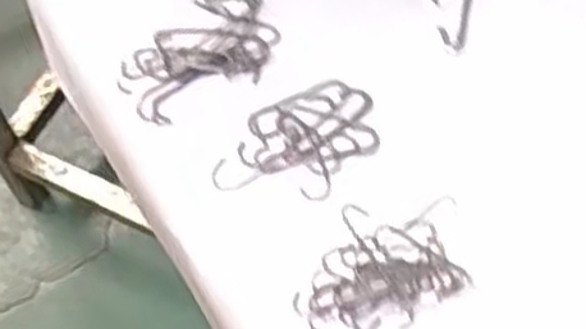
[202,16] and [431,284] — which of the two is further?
[202,16]

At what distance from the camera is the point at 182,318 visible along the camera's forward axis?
4.213 feet

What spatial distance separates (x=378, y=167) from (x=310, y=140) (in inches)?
1.21

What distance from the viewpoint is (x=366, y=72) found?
1.378ft

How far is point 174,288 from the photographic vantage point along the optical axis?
1.28m

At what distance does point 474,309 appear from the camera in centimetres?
37.0

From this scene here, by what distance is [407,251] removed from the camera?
0.38 m

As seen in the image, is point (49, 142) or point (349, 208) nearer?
point (349, 208)

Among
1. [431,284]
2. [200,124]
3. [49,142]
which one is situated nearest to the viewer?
[431,284]

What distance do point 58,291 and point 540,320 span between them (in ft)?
3.17

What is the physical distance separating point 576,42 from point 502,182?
78 mm

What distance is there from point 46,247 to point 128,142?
2.906ft

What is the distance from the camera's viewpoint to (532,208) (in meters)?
0.39

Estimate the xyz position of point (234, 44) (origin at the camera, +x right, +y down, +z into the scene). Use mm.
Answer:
(-25, -52, 431)

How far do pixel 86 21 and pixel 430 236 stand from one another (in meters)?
0.18

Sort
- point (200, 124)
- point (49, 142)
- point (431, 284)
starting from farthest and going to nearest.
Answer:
1. point (49, 142)
2. point (200, 124)
3. point (431, 284)

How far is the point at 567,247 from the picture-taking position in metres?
0.38

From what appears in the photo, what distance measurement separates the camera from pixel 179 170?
1.334 ft

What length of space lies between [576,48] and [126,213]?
81.1cm

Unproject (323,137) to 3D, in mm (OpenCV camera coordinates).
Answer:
(13, -11, 409)

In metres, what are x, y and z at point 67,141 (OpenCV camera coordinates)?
(-0.289, -0.029, 1.286)

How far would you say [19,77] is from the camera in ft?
4.71

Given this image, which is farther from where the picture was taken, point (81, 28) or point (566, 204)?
point (81, 28)
